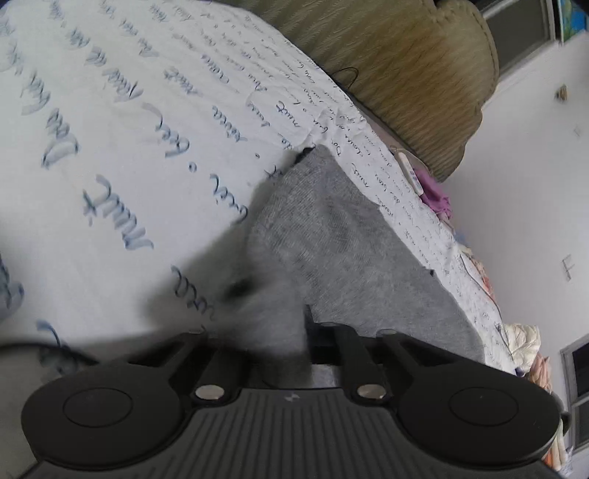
the point at [519, 194] camera depth	1617 millimetres
depth to the point at [349, 102]	580 millimetres
the point at [471, 389] to the point at [519, 194] dist	2416 millimetres
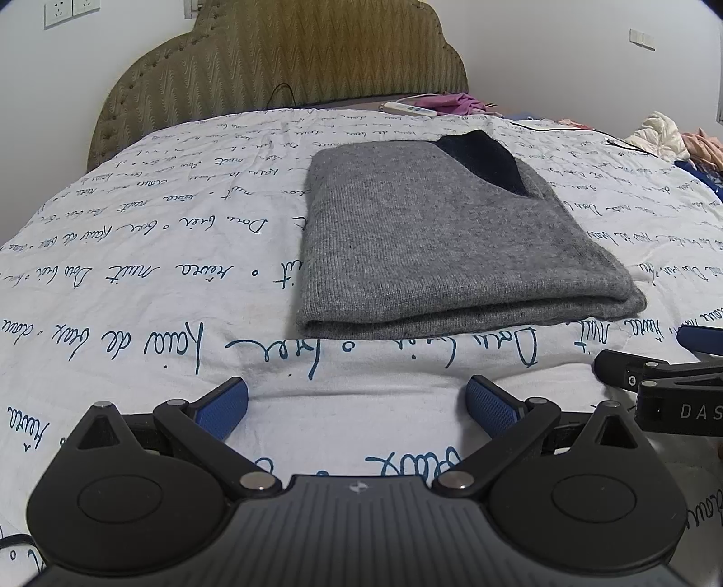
the point at [465, 197] camera depth	237 millimetres
depth to the point at [161, 421]	78 millimetres
the point at [161, 421] to the point at [539, 221] dist	239 millimetres
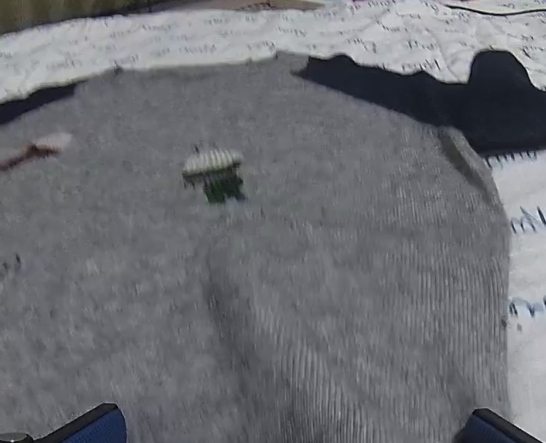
the point at [250, 114] camera depth	348 millimetres
depth to the point at [518, 152]	284 millimetres
the point at [96, 116] to the point at [485, 355] dist	330 millimetres
